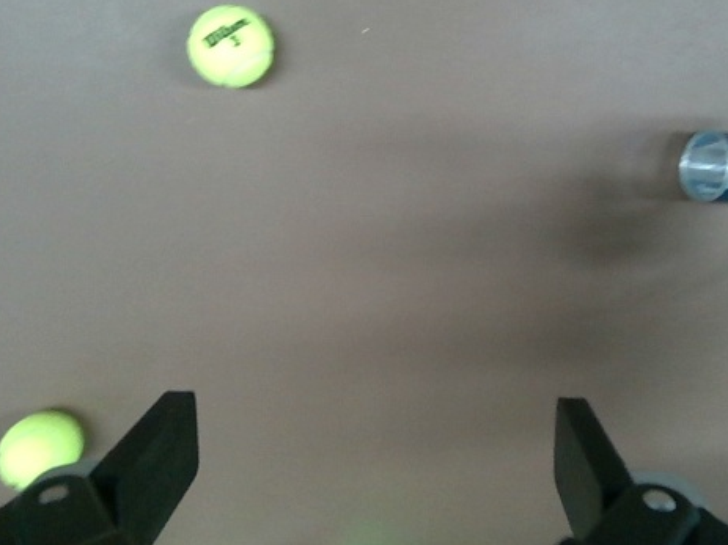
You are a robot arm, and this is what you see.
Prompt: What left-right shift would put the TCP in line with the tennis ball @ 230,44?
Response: Close to 14.2 centimeters left.

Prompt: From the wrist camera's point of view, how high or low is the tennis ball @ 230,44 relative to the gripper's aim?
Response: Just 16.1 centimeters up.

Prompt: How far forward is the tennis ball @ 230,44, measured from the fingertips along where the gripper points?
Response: Still 35.0 centimeters.

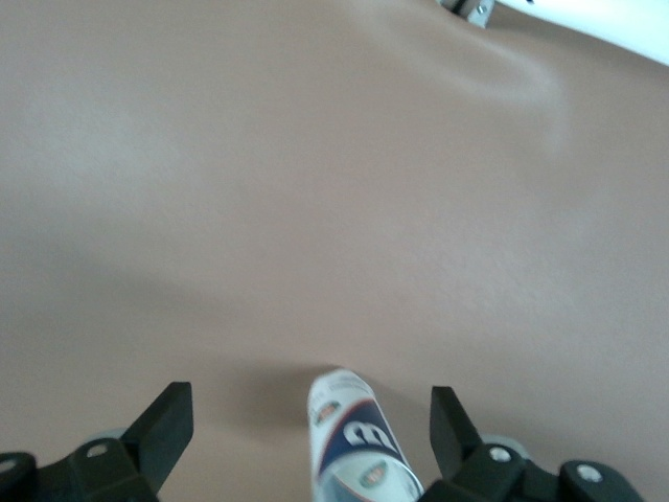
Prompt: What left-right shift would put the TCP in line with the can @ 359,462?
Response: Close to 2.5 centimeters right.

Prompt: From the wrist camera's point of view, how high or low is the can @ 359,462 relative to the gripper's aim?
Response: Just 9.6 centimeters down.

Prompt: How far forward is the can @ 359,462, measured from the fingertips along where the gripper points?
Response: Still 11.5 centimeters.

